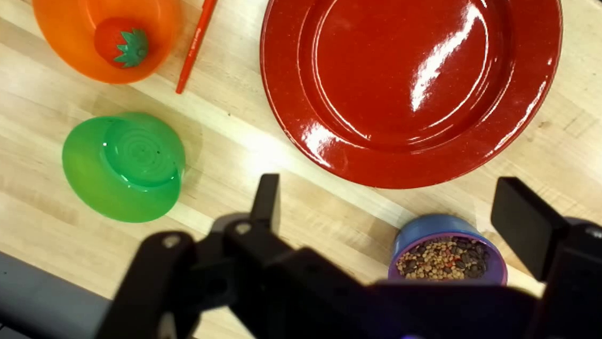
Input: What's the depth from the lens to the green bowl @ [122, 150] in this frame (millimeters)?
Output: 431 mm
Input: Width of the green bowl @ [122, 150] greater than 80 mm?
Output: Yes
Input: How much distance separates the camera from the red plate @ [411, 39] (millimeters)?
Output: 360 mm
